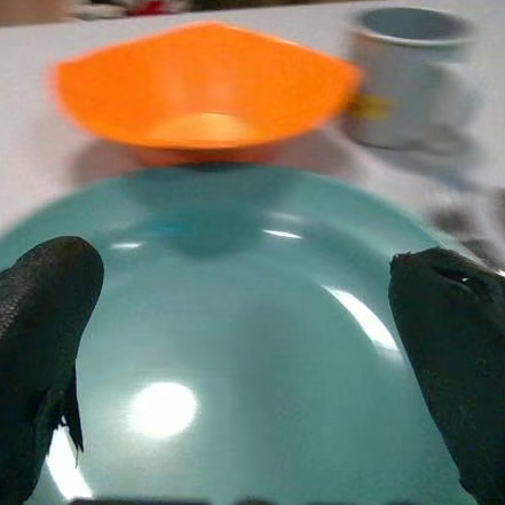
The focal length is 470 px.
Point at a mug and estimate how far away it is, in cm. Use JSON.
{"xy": [419, 97], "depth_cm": 31.4}
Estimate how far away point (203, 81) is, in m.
0.369
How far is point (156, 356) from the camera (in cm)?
20.7
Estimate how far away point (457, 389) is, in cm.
7.6
